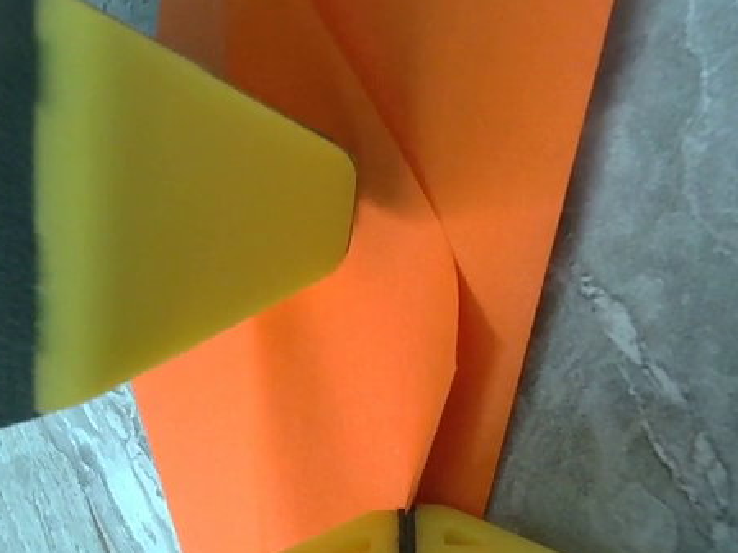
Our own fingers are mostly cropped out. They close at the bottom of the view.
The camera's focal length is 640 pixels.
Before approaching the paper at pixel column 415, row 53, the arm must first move 0.001 m to the right and 0.065 m up.
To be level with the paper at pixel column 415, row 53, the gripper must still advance 0.021 m.
